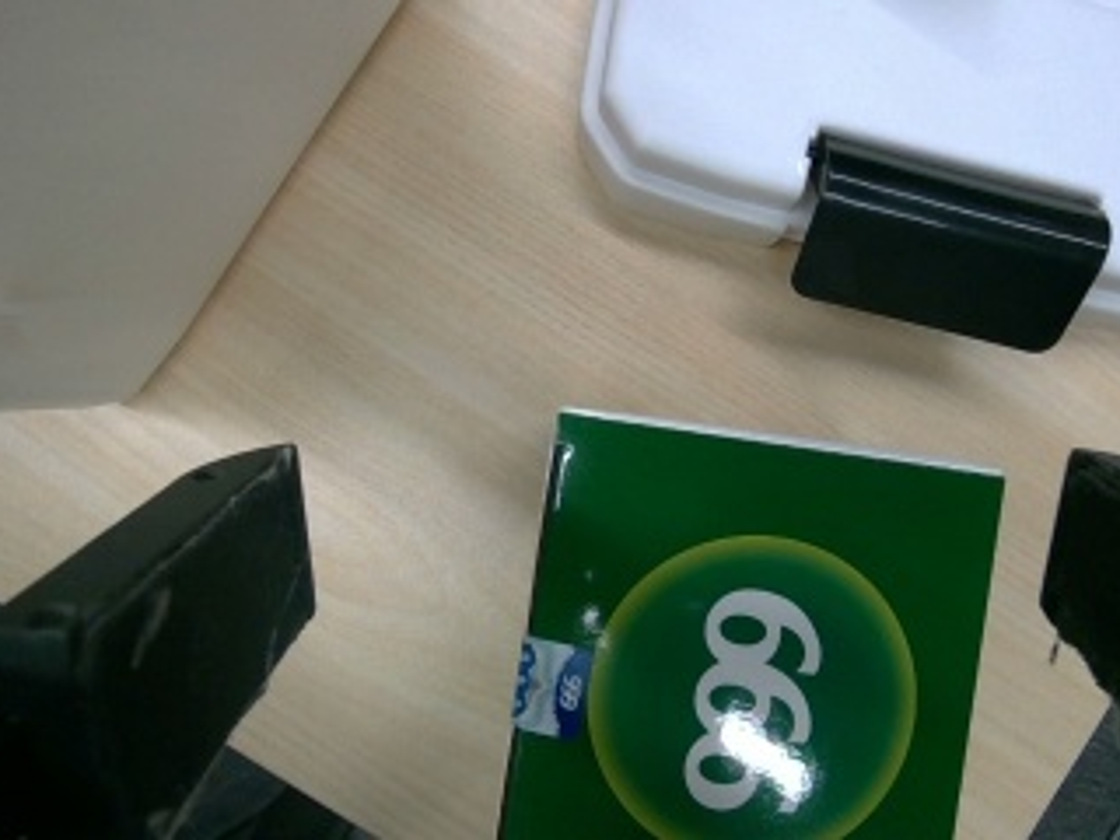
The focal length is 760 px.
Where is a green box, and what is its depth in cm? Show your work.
Location: (747, 666)
Endpoints: (529, 621), (973, 682)
Size in pixels = √((973 - 529)² + (682 - 621)²) = 448 px
Actual size ≈ 7.4 cm
Distance from the camera = focal length × actual size / size in pixels = 760 × 7.4 / 448 = 12.6 cm
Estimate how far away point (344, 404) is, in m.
0.198
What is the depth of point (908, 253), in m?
0.172
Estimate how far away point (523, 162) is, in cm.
19.9
